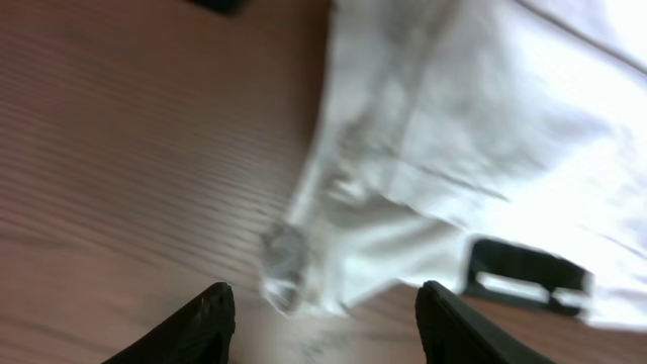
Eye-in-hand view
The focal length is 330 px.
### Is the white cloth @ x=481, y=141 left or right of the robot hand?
Right.

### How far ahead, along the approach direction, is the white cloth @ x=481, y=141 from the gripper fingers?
0.106 meters.

